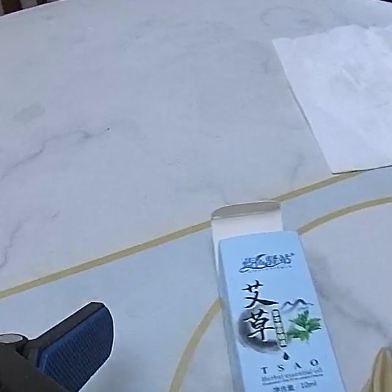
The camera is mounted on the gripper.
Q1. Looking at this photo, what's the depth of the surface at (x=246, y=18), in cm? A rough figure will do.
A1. 37cm

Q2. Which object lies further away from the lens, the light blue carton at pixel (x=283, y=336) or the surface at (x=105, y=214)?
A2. the surface at (x=105, y=214)

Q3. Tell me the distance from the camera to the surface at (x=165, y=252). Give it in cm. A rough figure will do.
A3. 21cm

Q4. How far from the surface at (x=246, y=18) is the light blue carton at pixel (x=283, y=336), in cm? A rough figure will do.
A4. 29cm

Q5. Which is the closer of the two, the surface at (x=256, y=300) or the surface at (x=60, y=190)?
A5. the surface at (x=256, y=300)

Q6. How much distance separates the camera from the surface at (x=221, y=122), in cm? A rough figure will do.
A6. 28cm

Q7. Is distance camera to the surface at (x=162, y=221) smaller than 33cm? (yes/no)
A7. yes

